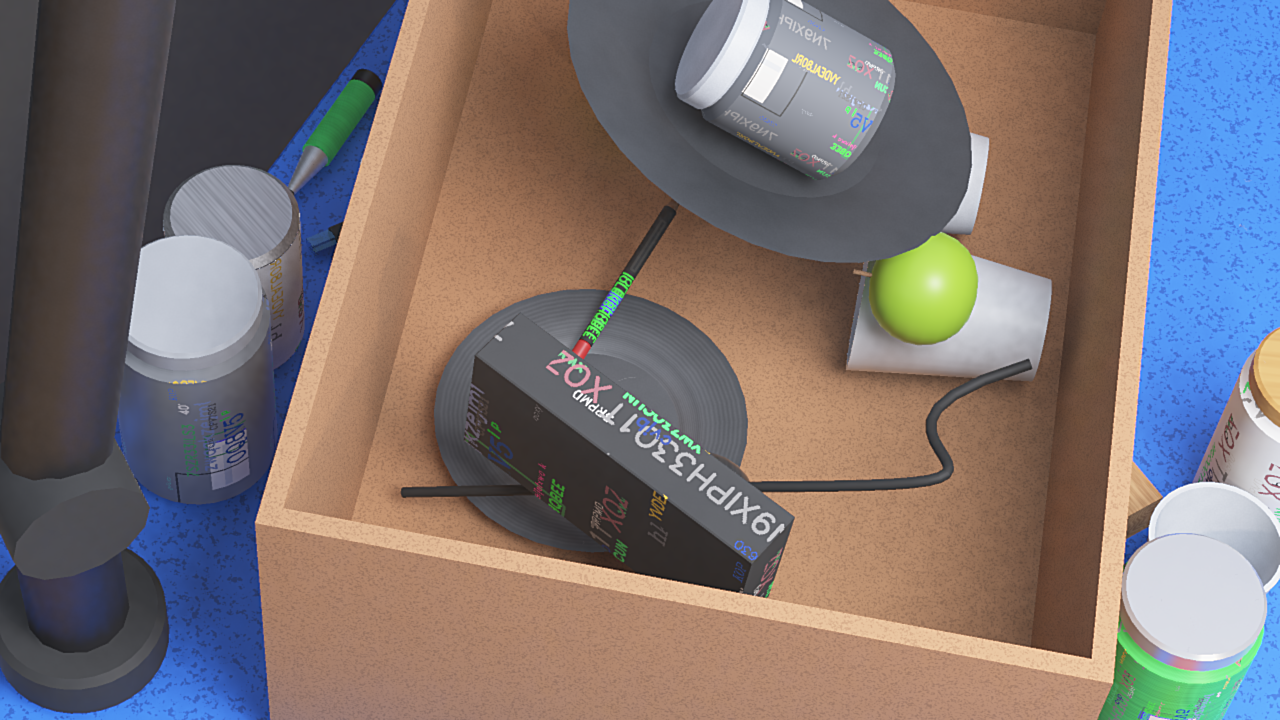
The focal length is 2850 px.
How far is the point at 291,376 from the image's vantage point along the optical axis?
1625 mm

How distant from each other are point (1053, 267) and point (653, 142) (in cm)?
31.9

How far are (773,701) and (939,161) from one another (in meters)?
0.365

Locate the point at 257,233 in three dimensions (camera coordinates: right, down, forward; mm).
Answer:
(-207, -69, 1544)

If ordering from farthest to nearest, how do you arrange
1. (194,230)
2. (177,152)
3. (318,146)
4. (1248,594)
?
(177,152) → (318,146) → (194,230) → (1248,594)

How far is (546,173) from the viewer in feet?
5.633

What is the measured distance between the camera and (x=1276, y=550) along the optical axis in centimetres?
152.3

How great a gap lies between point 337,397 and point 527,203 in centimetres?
30.7

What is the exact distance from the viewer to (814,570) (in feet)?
5.161

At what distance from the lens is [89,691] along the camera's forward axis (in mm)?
1473

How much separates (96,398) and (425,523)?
1.011ft

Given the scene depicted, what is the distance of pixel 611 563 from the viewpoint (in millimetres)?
1566

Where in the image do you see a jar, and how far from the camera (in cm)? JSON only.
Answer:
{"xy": [1184, 630], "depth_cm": 140.3}

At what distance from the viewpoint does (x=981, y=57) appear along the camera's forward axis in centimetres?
179.4

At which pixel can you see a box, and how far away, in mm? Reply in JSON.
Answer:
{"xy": [619, 467], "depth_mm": 1425}

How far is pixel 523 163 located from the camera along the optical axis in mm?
1720

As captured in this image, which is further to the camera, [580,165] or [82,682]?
[580,165]

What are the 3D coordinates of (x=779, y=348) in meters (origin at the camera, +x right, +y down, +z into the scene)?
(0.081, -0.007, 1.656)

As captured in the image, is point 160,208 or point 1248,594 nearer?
point 1248,594
